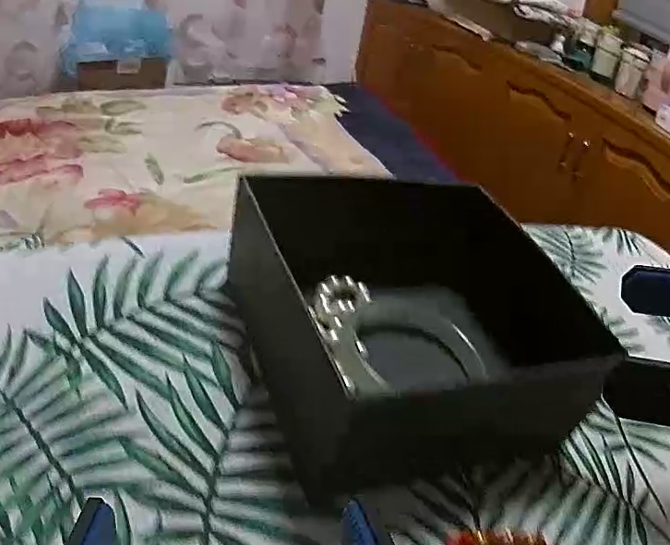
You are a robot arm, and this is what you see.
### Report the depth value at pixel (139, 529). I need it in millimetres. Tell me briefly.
Relative to the camera, pixel (139, 529) sits at a depth of 159 mm.

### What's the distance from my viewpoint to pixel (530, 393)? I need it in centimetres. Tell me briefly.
Seen from the camera, pixel (530, 393) lies at a depth of 18.4 cm.

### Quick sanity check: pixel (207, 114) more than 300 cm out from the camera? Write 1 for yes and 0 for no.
0

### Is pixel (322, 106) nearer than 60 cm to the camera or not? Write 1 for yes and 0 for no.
0

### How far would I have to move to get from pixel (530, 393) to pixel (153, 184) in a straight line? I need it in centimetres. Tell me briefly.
Pixel (530, 393) and pixel (153, 184) sit about 85.1 cm from each other.

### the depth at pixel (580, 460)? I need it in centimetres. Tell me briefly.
Pixel (580, 460) is at a depth of 23.1 cm.

